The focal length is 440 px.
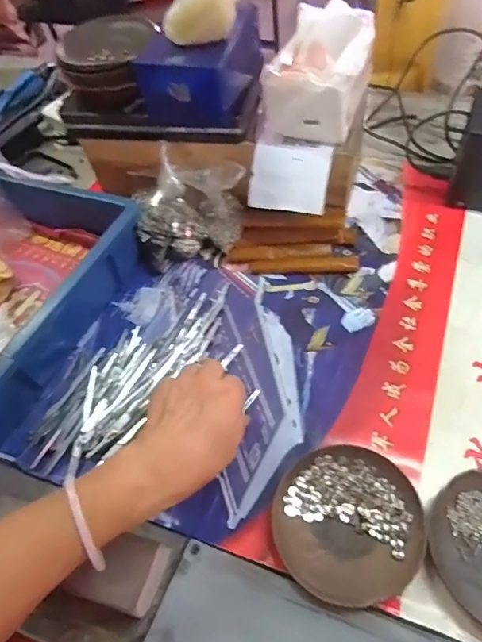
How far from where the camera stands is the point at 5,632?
0.888 ft

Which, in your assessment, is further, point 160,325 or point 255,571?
point 160,325

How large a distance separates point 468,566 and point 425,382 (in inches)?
6.30

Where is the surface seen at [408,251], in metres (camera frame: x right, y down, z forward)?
(0.198, -0.081, 0.515)

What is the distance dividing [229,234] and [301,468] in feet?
0.95

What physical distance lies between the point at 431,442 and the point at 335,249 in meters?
0.25

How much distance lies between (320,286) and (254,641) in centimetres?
34.1

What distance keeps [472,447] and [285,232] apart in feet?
0.99

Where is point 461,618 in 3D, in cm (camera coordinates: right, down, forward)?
(15.4, 20.8, 29.1)

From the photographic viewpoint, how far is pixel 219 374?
375 mm

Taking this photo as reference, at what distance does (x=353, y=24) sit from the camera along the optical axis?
15.95 inches

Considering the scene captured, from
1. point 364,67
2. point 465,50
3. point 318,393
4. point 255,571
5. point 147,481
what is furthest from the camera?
point 465,50

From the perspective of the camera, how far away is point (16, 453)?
16.45 inches

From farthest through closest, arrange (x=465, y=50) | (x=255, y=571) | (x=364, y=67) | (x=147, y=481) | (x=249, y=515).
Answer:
1. (x=465, y=50)
2. (x=364, y=67)
3. (x=249, y=515)
4. (x=255, y=571)
5. (x=147, y=481)

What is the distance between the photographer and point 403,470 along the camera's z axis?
36.2 cm

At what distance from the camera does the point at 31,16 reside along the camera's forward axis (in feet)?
4.42

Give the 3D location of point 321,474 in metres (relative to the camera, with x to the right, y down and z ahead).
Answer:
(0.068, 0.128, 0.358)

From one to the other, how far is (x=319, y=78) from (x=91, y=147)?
30.9 cm

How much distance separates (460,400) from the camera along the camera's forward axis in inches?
15.63

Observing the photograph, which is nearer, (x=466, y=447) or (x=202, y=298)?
(x=466, y=447)

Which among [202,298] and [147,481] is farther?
[202,298]

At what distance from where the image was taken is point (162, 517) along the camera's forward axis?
36.2 centimetres

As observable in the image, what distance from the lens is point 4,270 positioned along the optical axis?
54.3cm
